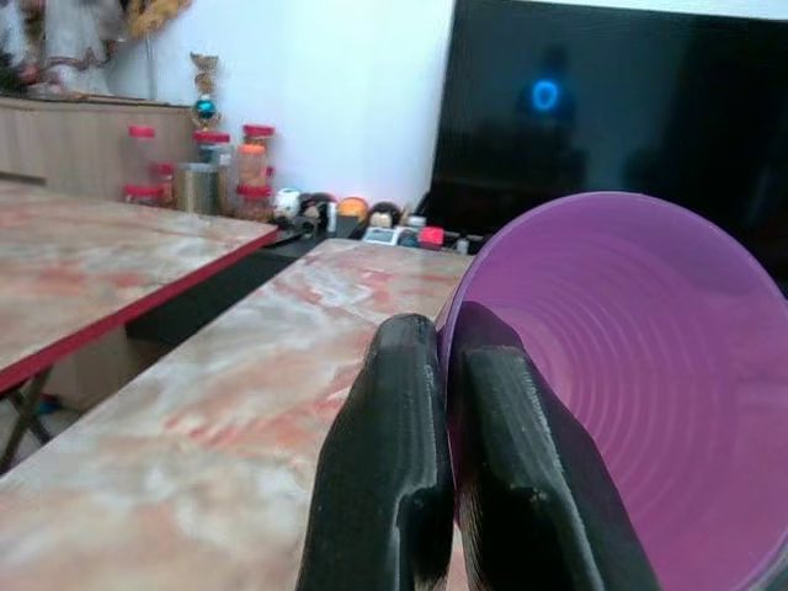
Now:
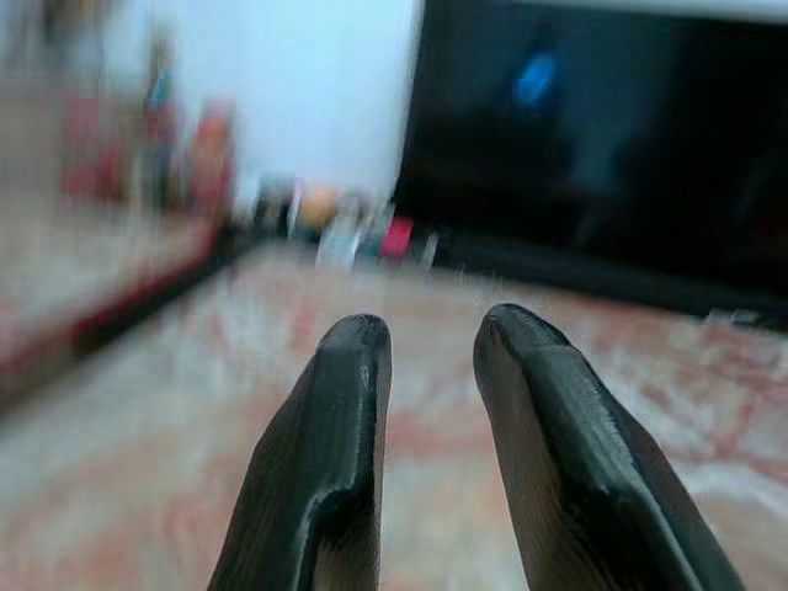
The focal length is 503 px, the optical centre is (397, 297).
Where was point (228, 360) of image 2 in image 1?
[324, 310]
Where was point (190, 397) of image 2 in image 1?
[304, 332]
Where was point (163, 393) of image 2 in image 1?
[281, 329]
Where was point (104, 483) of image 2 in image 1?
[260, 379]
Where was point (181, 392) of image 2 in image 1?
[295, 329]
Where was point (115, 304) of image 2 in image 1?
[210, 277]
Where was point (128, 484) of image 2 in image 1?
[280, 380]
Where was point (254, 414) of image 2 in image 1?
[360, 343]
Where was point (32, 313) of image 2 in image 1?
[149, 279]
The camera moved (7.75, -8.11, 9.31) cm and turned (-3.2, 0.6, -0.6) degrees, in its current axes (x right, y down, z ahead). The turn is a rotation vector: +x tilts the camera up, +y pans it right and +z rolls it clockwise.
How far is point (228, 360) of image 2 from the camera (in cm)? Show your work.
In image 1: (324, 310)
Lens distortion: small
Without the rotation = (324, 310) rotated by (3.2, -0.6, 0.6) degrees = (319, 281)
Shift in x = 319 - 228 = 91 px
Pixels from centre = 319 - 397 = -78 px
Depth = (focal length * move right - pixels from centre * move ahead) / shift = (503 * 7.75 - (-78) * 9.31) / 91 = (3898.25 - (-726.18)) / 91 = 4624.43 / 91 = 50.8 cm
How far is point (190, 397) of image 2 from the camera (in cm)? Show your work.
In image 1: (304, 332)
Lens distortion: small
Without the rotation = (304, 332) rotated by (3.2, -0.6, 0.6) degrees = (299, 303)
Shift in x = 299 - 190 = 109 px
Pixels from centre = 299 - 397 = -98 px
Depth = (focal length * move right - pixels from centre * move ahead) / shift = (503 * 7.75 - (-98) * 9.31) / 109 = (3898.25 - (-912.38)) / 109 = 4810.63 / 109 = 44.1 cm
